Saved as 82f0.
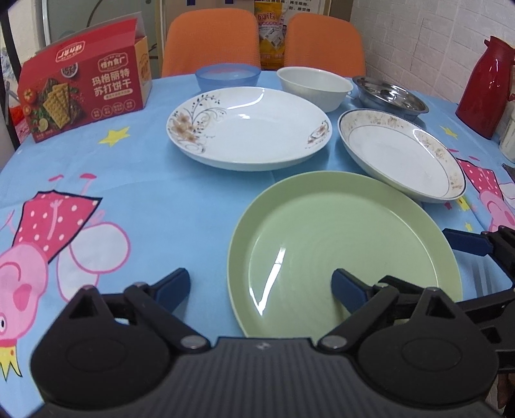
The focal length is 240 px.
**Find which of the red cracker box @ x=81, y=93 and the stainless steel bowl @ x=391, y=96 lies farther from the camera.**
stainless steel bowl

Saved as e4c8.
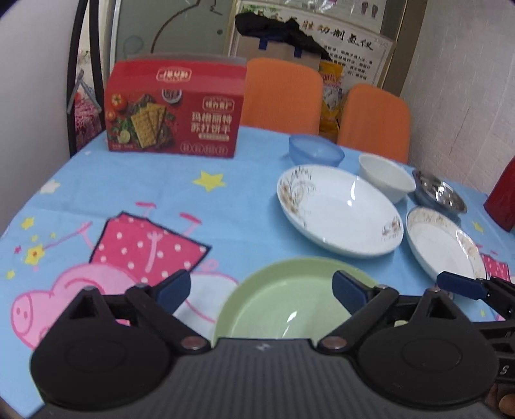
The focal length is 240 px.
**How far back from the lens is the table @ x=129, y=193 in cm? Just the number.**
27.5

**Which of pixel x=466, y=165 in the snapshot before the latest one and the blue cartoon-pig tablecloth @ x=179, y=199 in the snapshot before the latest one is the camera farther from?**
pixel x=466, y=165 in the snapshot before the latest one

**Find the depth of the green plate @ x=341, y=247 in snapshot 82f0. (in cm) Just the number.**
17.6

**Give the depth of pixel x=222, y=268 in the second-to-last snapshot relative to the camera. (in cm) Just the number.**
15.9

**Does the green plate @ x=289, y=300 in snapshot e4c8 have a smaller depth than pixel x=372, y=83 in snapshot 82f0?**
Yep

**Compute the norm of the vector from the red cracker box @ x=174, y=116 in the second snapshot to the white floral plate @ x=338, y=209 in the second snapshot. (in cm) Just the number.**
28.2

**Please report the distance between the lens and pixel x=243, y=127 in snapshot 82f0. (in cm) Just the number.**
27.7

